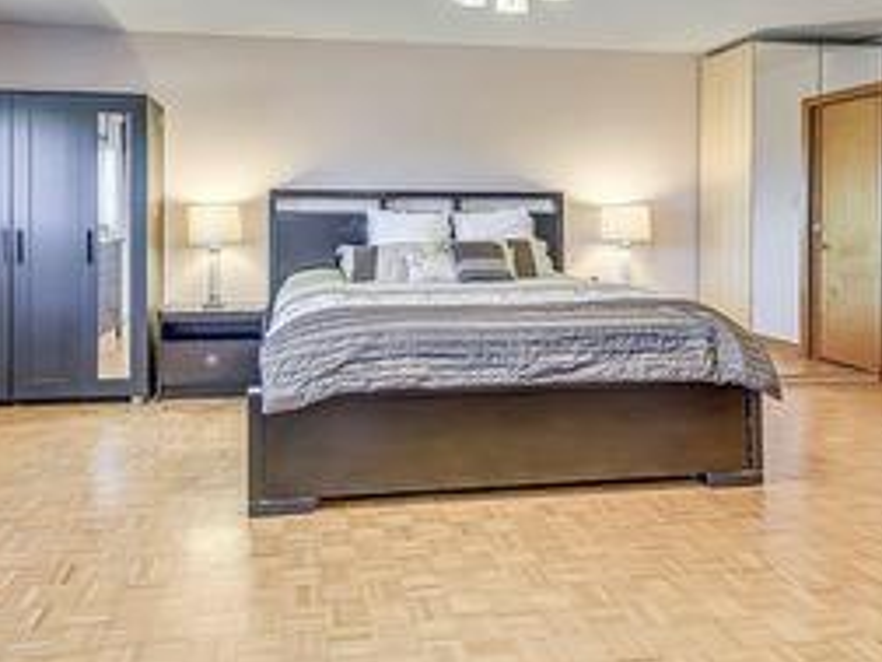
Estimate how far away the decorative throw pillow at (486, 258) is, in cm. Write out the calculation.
Edges: (453, 261), (510, 261)
Physical span ≈ 33.9 cm
Span in the image = 510 - 453 = 57 px
Focal length ≈ 840 px
Depth = focal length × physical span / span in the image = 840 × 33.9 / 57 = 499.6 cm
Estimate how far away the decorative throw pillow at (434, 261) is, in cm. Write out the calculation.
Edges: (406, 263), (455, 263)
Physical span ≈ 28.8 cm
Span in the image = 455 - 406 = 49 px
Depth = focal length × physical span / span in the image = 840 × 28.8 / 49 = 493.7 cm
